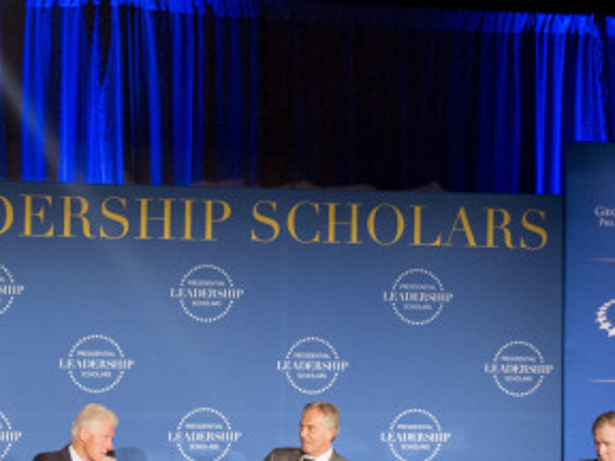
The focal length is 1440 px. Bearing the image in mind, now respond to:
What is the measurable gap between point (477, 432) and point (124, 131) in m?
2.47

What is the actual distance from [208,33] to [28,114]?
42.9 inches

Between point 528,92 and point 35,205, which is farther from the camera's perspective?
point 528,92

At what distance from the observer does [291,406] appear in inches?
292

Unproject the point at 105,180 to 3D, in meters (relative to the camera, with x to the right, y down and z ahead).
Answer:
(-1.09, -0.27, 7.78)

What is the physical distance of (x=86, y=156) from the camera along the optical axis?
7.76 meters

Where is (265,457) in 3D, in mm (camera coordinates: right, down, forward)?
(-198, 1099, 6958)

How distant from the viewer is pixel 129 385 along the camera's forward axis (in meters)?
7.22

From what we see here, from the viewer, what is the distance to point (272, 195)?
7546 millimetres

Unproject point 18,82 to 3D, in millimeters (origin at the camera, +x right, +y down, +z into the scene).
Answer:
(-1538, -794, 7657)

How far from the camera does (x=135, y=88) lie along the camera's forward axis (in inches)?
309

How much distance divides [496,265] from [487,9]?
1.52 m

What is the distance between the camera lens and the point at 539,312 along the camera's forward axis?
7.84 meters

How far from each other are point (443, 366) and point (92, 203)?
2.02 metres

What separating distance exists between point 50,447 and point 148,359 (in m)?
0.67

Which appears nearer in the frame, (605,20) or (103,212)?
(103,212)

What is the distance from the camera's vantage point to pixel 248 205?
7.51 meters

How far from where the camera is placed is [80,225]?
7.26 meters

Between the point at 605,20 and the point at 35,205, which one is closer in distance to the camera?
the point at 35,205

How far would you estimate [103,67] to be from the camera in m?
7.80

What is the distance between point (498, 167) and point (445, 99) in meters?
0.50
